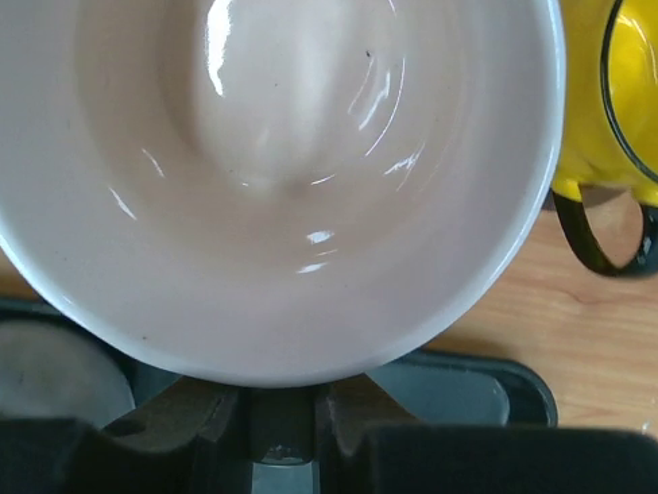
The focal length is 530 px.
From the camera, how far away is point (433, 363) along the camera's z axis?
0.818ft

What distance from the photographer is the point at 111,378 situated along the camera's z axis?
21.0 cm

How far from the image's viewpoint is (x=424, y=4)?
11.4 cm

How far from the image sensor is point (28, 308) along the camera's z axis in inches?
8.38

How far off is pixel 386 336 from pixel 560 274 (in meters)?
0.213

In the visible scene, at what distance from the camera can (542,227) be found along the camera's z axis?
0.271 metres

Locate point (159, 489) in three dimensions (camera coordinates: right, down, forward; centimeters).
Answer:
(-1.4, 2.0, 4.3)

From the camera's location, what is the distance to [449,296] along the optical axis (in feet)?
0.309

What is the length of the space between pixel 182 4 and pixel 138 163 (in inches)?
1.51

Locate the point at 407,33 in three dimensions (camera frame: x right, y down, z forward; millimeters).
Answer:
(18, -48, 119)

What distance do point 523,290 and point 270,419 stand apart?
0.683 ft

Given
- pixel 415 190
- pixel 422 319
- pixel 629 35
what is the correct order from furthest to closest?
pixel 629 35 → pixel 415 190 → pixel 422 319

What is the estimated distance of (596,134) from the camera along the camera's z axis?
17.6cm

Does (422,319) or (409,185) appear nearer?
(422,319)

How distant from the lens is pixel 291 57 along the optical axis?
12.7cm

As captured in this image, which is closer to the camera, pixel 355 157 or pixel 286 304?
pixel 286 304

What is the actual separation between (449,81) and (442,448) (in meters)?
0.096

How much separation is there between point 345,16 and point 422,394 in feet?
0.676

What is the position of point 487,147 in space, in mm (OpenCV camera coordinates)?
(30, -19, 103)

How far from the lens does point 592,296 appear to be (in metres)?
0.282

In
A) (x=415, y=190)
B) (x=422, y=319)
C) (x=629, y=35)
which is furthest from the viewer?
(x=629, y=35)

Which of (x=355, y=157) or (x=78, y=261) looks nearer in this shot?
(x=78, y=261)
